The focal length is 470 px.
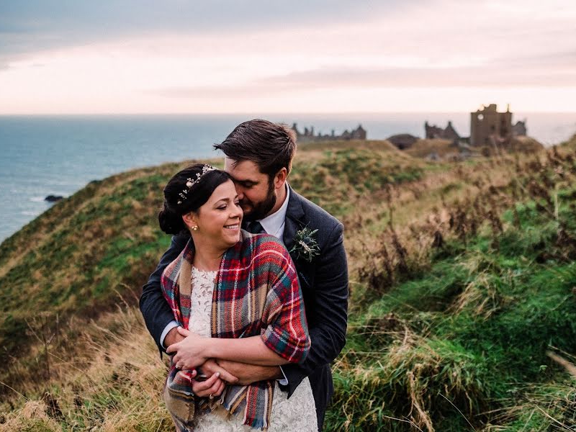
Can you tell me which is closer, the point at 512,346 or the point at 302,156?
the point at 512,346

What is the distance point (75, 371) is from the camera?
6344mm

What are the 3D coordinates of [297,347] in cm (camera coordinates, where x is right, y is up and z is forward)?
(5, -67, 239)

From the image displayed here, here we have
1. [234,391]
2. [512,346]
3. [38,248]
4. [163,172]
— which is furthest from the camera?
[163,172]

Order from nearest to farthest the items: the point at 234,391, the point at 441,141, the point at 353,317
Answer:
the point at 234,391 → the point at 353,317 → the point at 441,141

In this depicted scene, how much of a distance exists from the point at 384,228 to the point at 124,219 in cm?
1632

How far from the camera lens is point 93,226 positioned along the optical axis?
2246 centimetres

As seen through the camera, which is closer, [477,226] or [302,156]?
[477,226]

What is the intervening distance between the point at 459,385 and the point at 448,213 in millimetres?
4006

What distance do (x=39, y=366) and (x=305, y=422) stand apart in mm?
6701

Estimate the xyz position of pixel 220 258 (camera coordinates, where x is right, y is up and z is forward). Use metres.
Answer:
(-0.37, -0.23, 2.58)

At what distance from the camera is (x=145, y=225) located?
68.9ft

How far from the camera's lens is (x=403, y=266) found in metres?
5.95

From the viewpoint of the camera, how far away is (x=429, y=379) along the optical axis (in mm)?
3806

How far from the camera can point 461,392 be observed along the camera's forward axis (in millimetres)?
3744

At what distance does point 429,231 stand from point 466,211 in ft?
3.66

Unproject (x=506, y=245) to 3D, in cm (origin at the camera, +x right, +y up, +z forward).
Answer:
(265, -35, 572)

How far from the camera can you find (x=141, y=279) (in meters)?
14.3

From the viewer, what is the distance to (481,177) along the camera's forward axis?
35.0ft

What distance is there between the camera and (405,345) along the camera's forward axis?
13.4 feet

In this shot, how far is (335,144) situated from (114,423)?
40192 millimetres

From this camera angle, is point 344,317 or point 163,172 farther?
point 163,172

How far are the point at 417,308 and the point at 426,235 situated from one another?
167 centimetres
